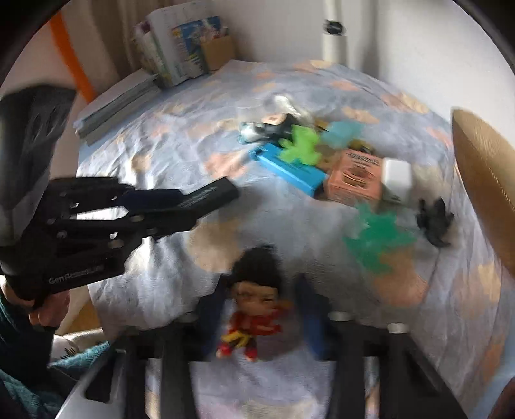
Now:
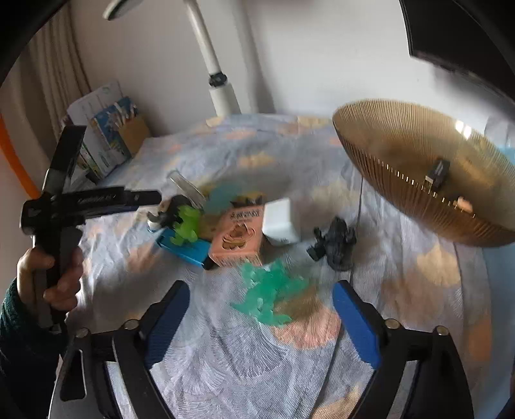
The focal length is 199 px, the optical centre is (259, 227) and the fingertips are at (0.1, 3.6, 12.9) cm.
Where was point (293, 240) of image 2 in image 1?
[403, 201]
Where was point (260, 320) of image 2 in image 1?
[365, 264]
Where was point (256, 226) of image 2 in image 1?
[376, 174]
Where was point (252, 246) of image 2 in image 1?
[373, 190]
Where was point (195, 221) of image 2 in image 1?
[312, 145]
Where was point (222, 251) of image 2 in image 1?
[343, 184]
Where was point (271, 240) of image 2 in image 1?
[385, 193]
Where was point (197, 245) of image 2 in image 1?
[310, 169]
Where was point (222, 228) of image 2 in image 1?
[340, 163]
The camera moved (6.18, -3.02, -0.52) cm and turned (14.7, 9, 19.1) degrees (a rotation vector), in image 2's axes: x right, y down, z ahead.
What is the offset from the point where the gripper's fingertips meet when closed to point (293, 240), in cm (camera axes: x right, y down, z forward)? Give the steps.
Same point in image 1: (403, 201)
Lens distortion: too large to triangulate
Depth by eye ~ 16.1 cm
Right of the camera = (x - centre x) * depth / focal length = (293 - 259) * 16.1 / 199 = 2.8 cm
Down from the camera = (y - centre y) * depth / focal length = (240 - 227) * 16.1 / 199 = 1.1 cm
Offset = (right, down, depth) - fingertips = (2.8, 1.1, 16.1) - (0.1, 3.6, 12.9) = (2.7, -2.5, 3.2) cm
Between the fingers? no
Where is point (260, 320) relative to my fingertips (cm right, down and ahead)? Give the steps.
Same point in image 1: (365, 264)
Lens distortion: too large to triangulate
Depth by eye ~ 12.7 cm
Right of the camera ~ 0.1 cm
Down from the camera ~ 6.4 cm
Offset = (right, down, depth) - fingertips = (0.1, 6.4, 12.7) - (0.1, 3.6, 12.9) = (0.0, 2.8, -0.2) cm
Between the fingers? no
